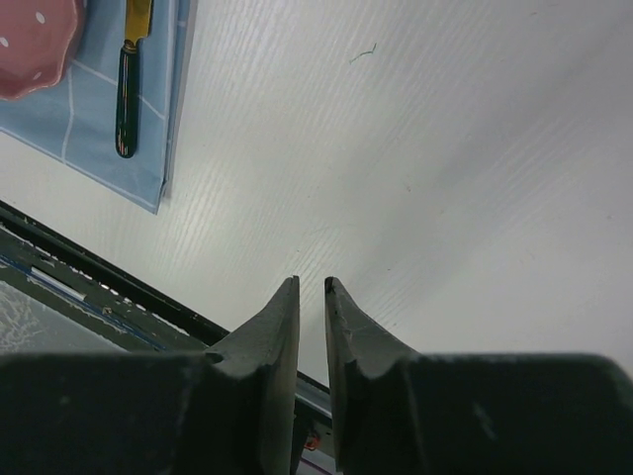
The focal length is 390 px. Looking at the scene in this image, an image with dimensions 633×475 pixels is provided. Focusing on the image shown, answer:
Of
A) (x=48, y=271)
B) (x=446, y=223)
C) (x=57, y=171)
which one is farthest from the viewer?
(x=48, y=271)

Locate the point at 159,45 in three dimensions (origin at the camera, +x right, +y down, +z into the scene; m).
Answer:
(-0.093, -0.116, 0.228)

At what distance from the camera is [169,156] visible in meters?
0.282

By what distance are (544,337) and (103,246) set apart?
15.72 inches

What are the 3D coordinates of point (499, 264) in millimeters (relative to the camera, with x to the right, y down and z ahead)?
(122, 17, 254)

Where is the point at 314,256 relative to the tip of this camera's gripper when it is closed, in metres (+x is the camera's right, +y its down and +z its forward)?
(0.000, -0.003, 0.152)

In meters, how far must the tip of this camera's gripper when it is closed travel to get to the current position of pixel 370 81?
0.122

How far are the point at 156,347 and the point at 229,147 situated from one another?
312mm

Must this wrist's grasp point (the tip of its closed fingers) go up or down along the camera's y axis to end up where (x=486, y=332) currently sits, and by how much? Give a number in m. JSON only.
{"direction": "down", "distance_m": 0.055}

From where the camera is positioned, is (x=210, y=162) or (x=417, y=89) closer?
(x=417, y=89)

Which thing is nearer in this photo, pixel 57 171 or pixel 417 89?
pixel 417 89

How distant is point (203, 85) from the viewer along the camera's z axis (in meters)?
0.241

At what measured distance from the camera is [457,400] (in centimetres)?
3.2

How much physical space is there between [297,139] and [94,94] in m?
0.150

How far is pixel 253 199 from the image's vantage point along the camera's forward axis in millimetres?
285

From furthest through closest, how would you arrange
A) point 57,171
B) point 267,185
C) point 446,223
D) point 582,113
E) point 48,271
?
point 48,271, point 57,171, point 267,185, point 446,223, point 582,113

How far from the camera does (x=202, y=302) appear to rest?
1.274 feet

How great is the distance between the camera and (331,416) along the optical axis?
0.354 ft

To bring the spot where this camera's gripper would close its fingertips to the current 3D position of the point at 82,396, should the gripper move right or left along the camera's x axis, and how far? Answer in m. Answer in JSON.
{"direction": "left", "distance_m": 0.018}

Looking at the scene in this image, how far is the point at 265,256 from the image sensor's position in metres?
0.318

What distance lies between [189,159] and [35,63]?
0.115 m

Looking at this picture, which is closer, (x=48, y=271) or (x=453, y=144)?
(x=453, y=144)

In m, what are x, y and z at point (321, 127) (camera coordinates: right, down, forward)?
(0.003, -0.068, 0.234)

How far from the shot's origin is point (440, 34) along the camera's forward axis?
0.186 meters

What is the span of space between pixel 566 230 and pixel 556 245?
0.013 meters

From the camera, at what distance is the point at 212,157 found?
0.273 m

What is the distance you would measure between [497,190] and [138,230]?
0.295 meters
